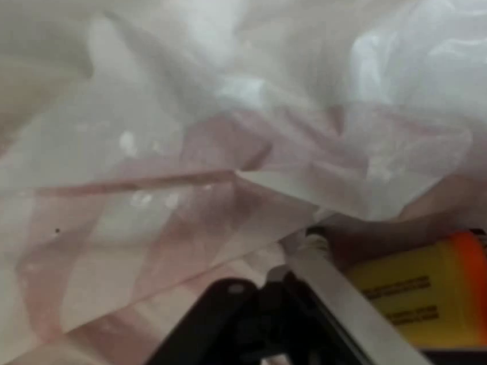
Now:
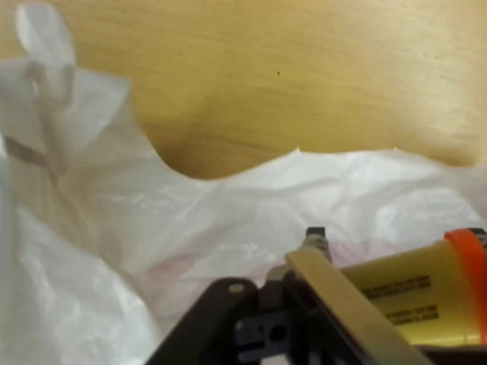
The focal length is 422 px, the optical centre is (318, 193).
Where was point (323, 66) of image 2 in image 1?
out of view
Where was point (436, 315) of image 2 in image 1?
moved
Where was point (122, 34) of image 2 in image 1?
out of view
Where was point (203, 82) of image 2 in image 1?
out of view
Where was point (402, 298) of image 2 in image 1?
moved
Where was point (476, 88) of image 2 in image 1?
out of view
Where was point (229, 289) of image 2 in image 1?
on the gripper
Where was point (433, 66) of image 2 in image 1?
out of view
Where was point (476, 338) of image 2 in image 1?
moved
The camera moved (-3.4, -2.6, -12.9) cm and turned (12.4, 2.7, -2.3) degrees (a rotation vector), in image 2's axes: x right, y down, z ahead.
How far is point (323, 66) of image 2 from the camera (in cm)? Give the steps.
Same point in image 1: out of view, so can't triangulate
Depth ≈ 25.2 cm
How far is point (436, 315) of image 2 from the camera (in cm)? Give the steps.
Same point in image 1: it moved, so can't triangulate
Depth ≈ 12.3 cm
